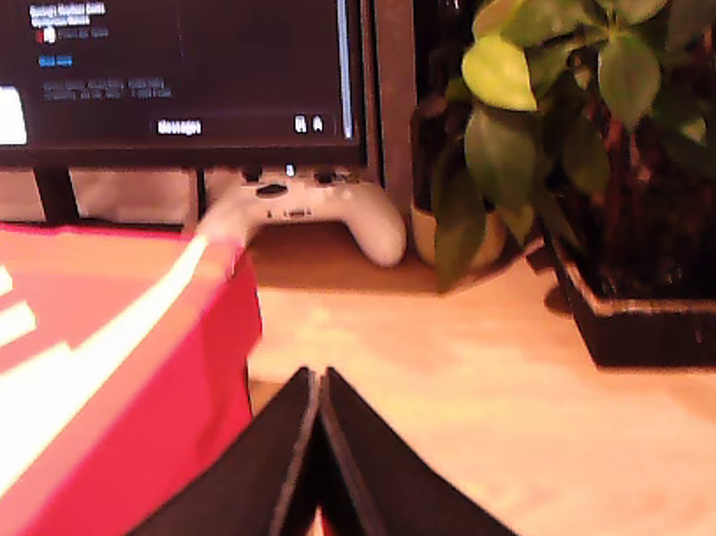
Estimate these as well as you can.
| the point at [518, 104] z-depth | 41 cm. |
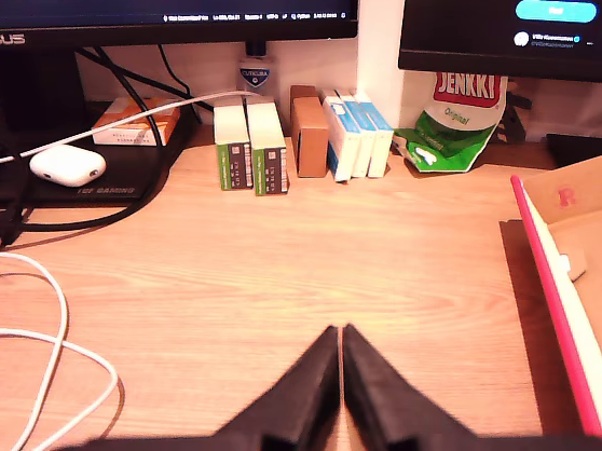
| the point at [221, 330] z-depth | 32 cm. |
